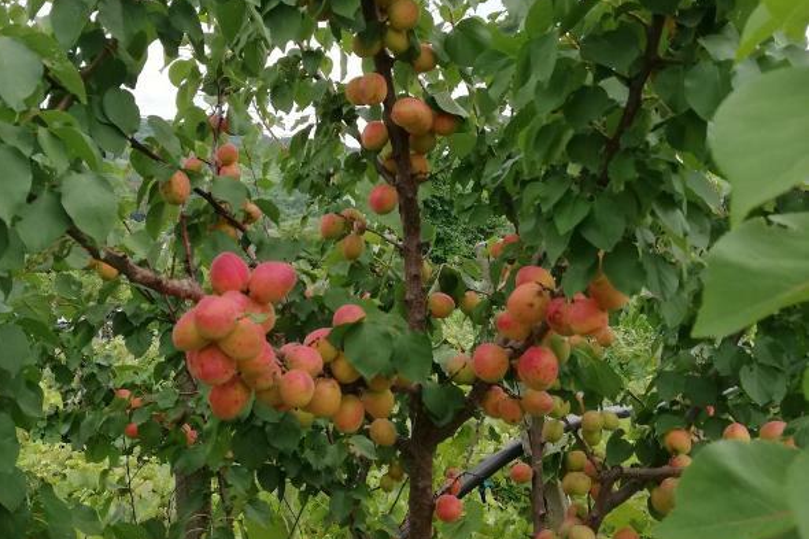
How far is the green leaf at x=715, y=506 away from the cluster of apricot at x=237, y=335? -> 57.4 cm
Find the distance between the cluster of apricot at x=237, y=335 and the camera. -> 106.6 cm
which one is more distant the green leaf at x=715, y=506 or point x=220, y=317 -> point x=220, y=317
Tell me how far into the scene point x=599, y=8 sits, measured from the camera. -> 104.7 cm
